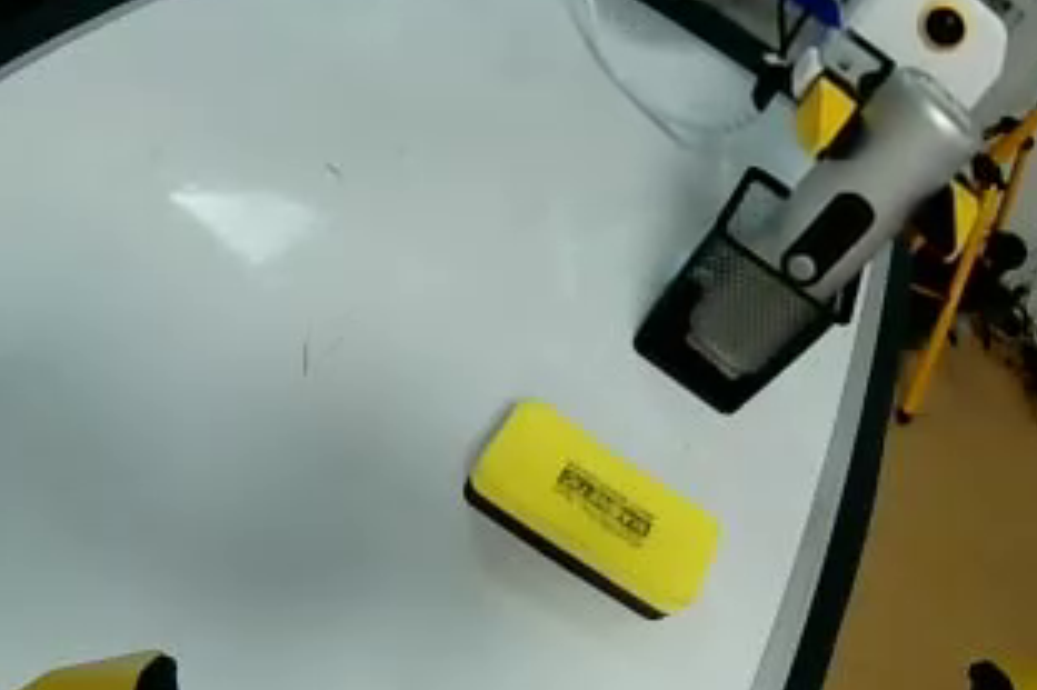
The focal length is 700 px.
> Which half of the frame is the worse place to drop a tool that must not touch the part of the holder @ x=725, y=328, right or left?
right
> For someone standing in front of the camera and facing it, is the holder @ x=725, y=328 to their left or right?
left
